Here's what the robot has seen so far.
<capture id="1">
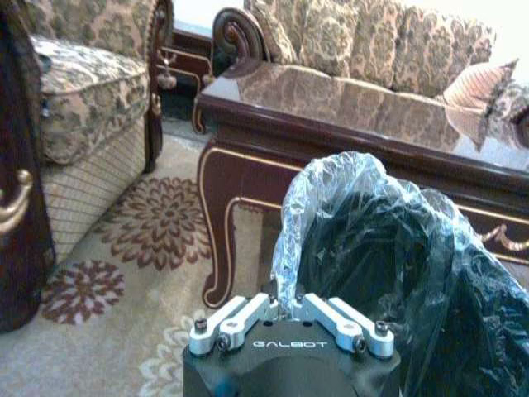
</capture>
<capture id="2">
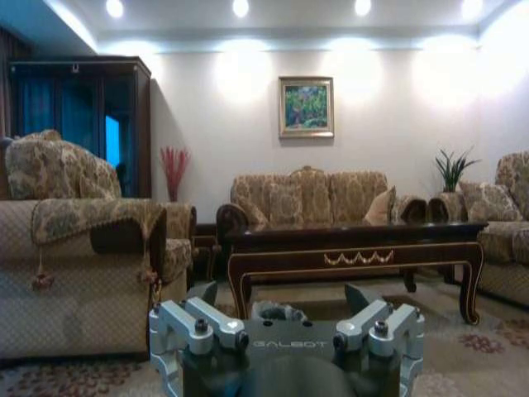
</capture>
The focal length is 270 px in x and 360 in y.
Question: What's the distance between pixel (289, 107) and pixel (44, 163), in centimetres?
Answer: About 290.0cm

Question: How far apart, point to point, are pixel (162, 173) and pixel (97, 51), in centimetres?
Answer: About 154.9cm

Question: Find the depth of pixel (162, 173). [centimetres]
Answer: About 370.8cm

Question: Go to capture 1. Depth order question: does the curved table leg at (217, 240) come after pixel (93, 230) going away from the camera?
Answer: No

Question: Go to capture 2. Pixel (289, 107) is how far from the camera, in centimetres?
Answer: About 378.7cm

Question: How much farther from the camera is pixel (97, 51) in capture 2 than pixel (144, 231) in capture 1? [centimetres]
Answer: 262.1cm

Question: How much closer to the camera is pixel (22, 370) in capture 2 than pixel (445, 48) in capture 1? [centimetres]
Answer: 72.1cm

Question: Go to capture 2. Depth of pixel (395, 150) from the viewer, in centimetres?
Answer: About 381.9cm

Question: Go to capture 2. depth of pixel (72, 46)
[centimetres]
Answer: About 352.5cm

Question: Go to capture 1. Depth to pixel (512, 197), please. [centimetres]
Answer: About 69.6cm

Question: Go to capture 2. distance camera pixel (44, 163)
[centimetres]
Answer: About 149.0cm

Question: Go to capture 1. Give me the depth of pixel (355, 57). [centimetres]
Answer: About 214.2cm

